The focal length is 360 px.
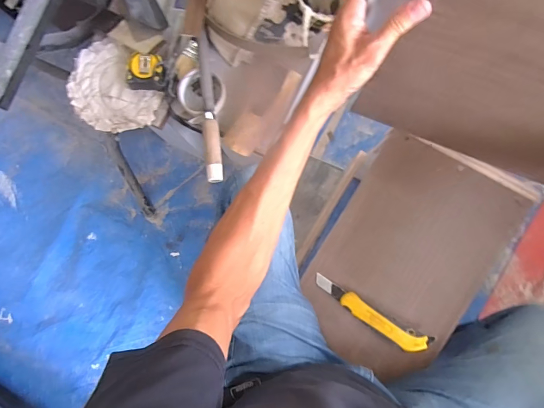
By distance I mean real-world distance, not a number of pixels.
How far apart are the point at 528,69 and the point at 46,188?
125.3cm

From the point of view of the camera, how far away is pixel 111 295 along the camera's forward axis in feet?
3.508

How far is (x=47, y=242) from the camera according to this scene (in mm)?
1092

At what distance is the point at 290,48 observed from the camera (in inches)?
22.94

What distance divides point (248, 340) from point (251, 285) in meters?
0.148

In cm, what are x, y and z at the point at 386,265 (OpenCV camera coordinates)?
(19.4, 10.8, 63.8)

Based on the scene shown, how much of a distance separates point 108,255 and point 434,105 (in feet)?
3.256

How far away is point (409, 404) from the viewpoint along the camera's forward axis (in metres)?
0.521

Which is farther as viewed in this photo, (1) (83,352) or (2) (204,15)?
(1) (83,352)

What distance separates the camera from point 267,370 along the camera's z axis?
48.2cm

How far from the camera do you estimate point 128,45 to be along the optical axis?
0.632m

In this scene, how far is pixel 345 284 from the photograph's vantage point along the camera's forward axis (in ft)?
2.055

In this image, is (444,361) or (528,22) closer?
(528,22)

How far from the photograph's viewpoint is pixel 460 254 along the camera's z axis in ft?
2.061

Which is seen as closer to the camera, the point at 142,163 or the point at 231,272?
the point at 231,272

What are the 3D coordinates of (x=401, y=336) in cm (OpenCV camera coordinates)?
(20.3, 21.1, 58.4)

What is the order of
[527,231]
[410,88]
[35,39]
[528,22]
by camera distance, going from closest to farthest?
[528,22]
[410,88]
[35,39]
[527,231]

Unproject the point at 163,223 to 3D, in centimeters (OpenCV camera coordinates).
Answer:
(-34.5, 6.2, 108.8)

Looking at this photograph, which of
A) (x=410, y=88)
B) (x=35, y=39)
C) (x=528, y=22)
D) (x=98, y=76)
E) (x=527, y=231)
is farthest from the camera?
(x=527, y=231)

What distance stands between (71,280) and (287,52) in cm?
96.3

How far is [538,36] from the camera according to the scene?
33.9cm

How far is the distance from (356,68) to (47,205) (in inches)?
44.10

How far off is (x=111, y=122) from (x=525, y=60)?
2.038ft
